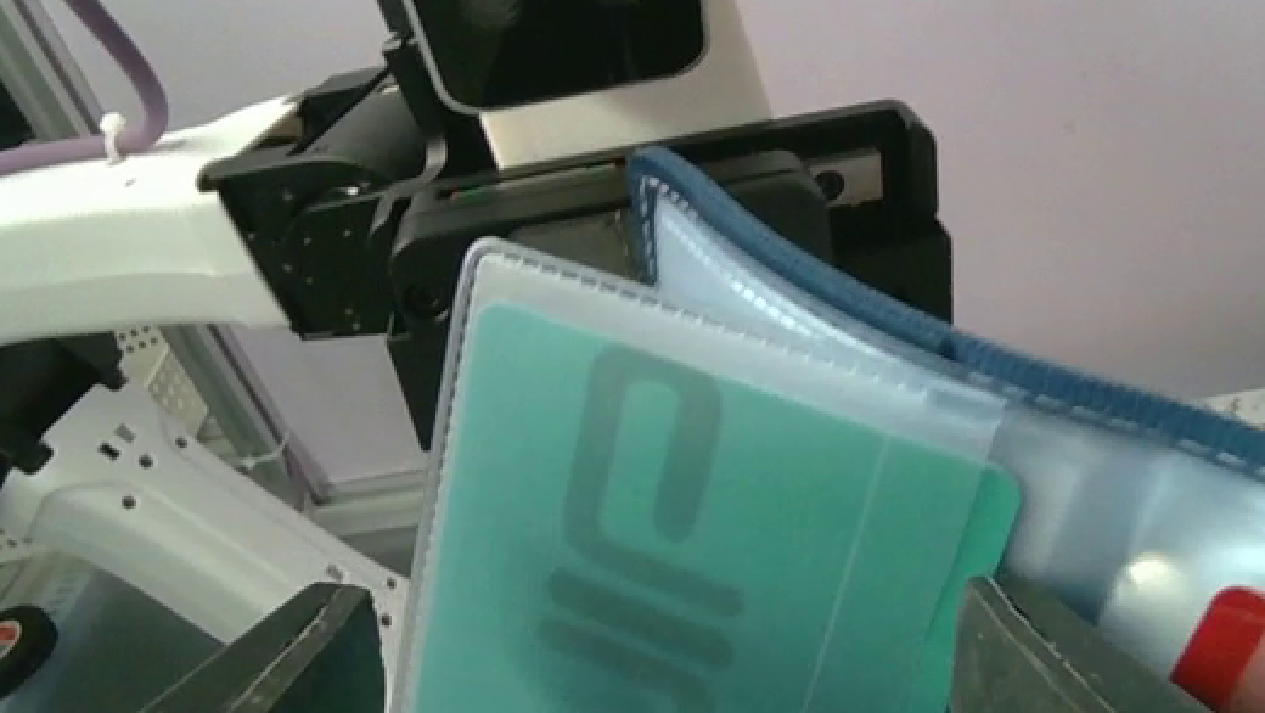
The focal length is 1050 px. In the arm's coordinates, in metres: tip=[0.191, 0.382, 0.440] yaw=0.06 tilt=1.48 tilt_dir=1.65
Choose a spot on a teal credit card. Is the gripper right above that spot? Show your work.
Teal credit card: pixel (706, 553)
Going straight down, the gripper lands at: (678, 639)
Error right in the picture ≈ 0.004 m
Error up in the picture ≈ 0.005 m
Picture right, in the arm's axes = (cos(yaw), sin(yaw)) = (cos(0.06), sin(0.06)) = (0.998, 0.060)
Picture up, in the arm's axes = (-sin(yaw), cos(yaw)) = (-0.060, 0.998)
Move = error right × picture right + error up × picture up = 0.004 × (0.998, 0.060) + 0.005 × (-0.060, 0.998) = (0.004, 0.005) m
New position = tip + move = (0.191, 0.382) + (0.004, 0.005) = (0.195, 0.387) m
Length of the move = √(0.004² + 0.005²) = 0.006 m
Lined up (within 0.02 m)? 0.006 < 0.02, so yes
